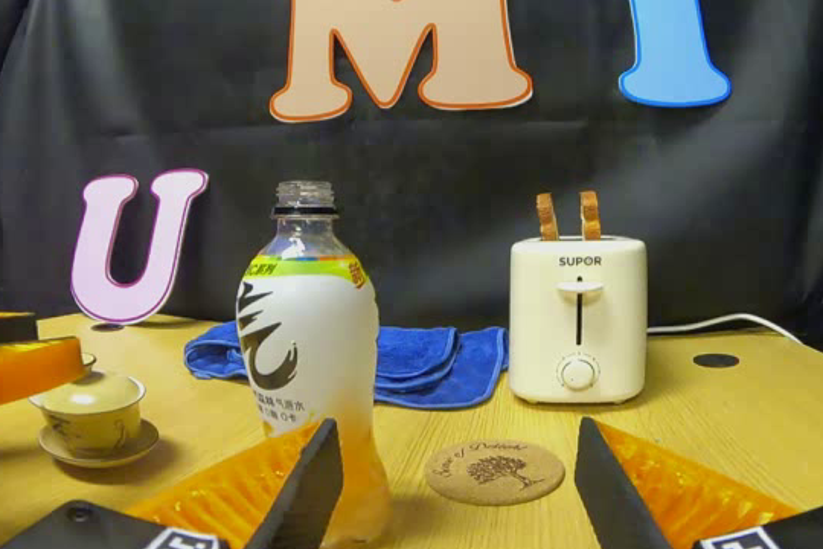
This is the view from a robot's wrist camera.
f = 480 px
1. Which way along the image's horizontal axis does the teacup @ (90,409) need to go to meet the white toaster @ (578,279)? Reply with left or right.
Right.
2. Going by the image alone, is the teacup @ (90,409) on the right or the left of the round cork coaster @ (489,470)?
Left.
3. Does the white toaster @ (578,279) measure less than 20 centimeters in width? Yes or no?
Yes.
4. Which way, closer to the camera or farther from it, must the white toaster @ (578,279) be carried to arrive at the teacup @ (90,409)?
Closer.
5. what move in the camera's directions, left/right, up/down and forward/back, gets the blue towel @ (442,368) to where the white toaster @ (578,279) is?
Right: 11.6 centimeters, up: 12.6 centimeters, back: 11.8 centimeters.
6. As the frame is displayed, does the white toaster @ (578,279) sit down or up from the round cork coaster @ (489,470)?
Up.
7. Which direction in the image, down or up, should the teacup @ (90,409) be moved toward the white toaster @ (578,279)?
Up.
